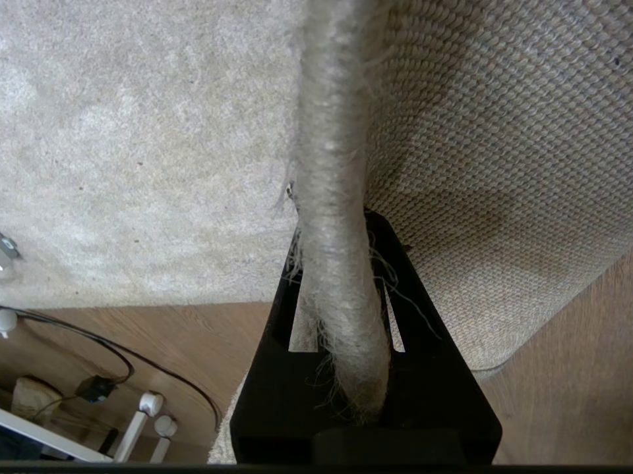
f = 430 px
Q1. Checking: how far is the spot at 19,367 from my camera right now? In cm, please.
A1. Depth: 114 centimeters.

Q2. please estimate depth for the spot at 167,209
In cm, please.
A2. It's 45 centimeters away.

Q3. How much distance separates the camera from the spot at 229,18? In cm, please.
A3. The camera is 28 centimeters from the spot at 229,18.

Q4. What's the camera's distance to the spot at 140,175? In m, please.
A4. 0.42 meters.

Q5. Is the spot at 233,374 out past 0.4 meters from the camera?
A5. Yes

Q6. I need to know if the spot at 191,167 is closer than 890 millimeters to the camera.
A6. Yes

